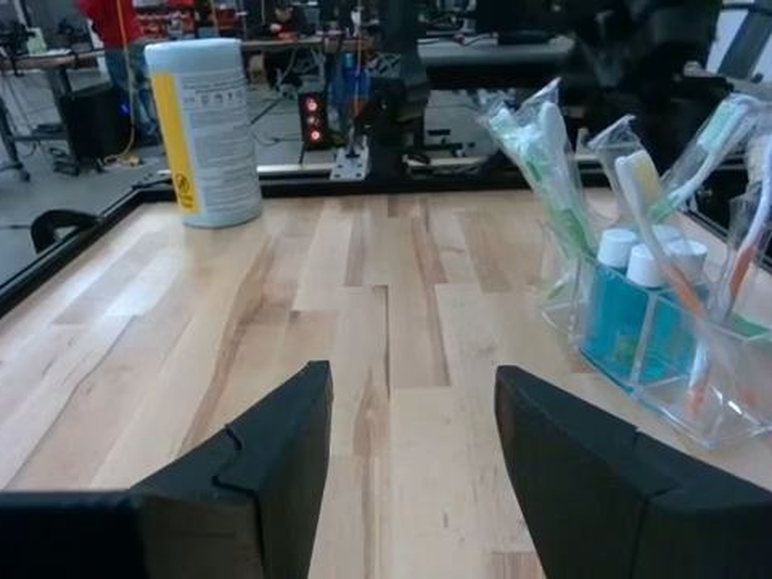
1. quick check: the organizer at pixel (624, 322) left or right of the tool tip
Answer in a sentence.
To grasp the organizer at pixel (624, 322), the jaws have to slide right.
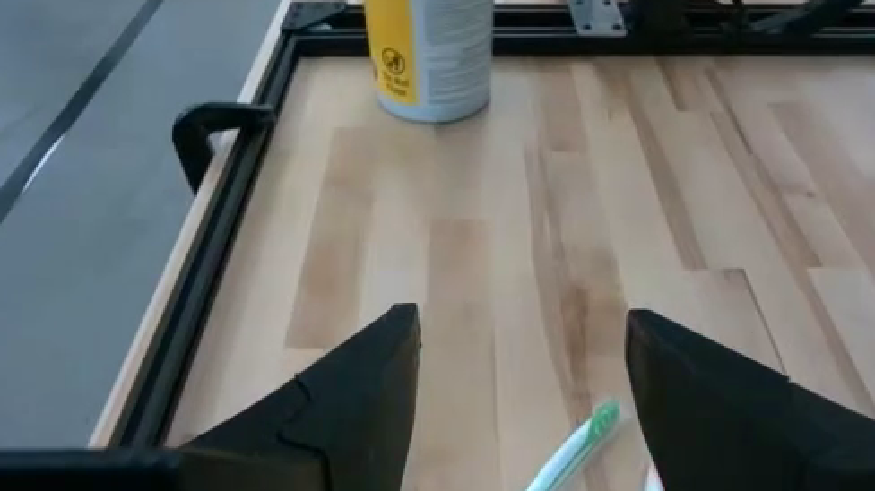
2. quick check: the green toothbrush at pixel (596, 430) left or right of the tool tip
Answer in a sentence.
To grasp the green toothbrush at pixel (596, 430), the jaws have to slide right.
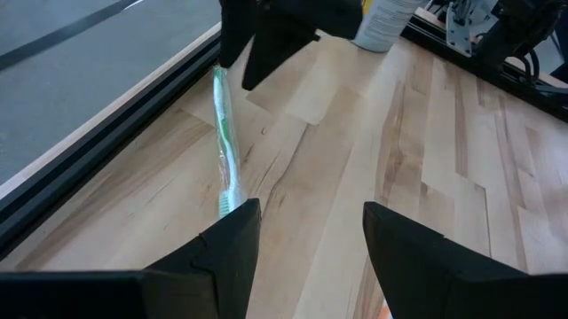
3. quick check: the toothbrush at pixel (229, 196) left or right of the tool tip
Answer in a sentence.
To grasp the toothbrush at pixel (229, 196), the jaws have to slide left.
